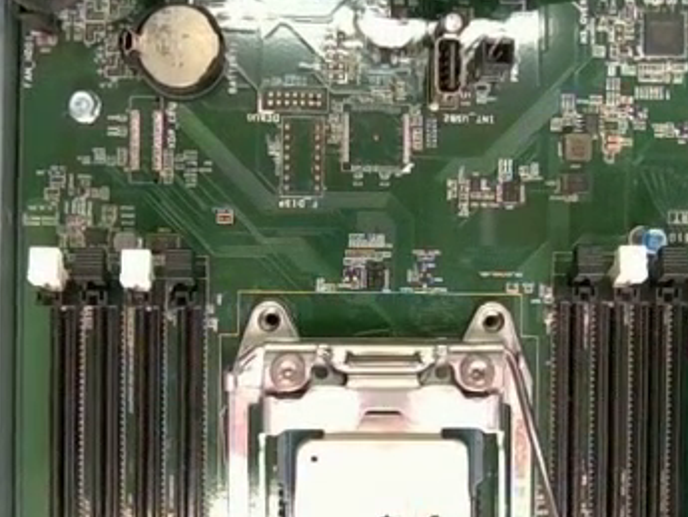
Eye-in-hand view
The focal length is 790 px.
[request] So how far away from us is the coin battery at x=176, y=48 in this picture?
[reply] The depth is 19.2 cm.
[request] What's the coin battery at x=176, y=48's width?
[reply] Around 2.4 cm, I'd say.
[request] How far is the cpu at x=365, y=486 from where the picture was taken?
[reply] Estimated at 19.3 cm.
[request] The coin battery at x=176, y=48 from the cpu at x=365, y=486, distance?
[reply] About 11.6 cm, straight-line.
